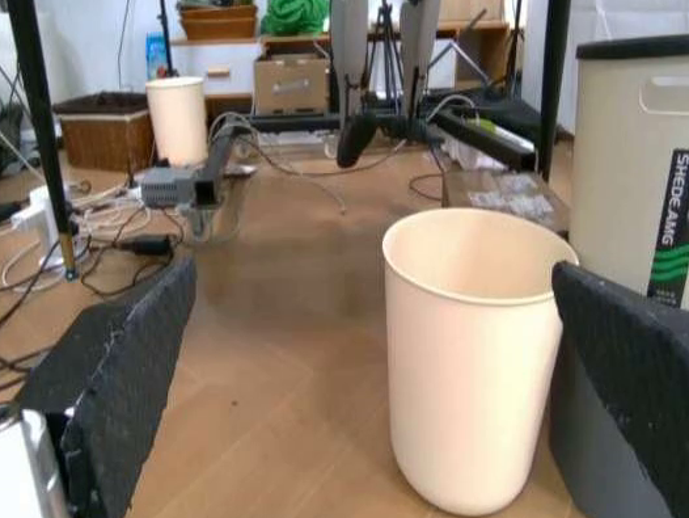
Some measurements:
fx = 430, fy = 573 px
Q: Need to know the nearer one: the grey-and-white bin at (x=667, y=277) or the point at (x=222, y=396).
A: the grey-and-white bin at (x=667, y=277)
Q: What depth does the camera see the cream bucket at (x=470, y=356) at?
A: around 45.5 cm
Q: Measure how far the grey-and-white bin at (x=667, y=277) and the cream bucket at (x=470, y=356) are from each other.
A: around 19.8 cm
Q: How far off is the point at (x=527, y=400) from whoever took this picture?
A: around 48.0 cm
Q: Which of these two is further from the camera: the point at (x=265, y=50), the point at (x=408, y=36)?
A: the point at (x=265, y=50)
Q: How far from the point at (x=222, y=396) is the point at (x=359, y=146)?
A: around 67.4 cm
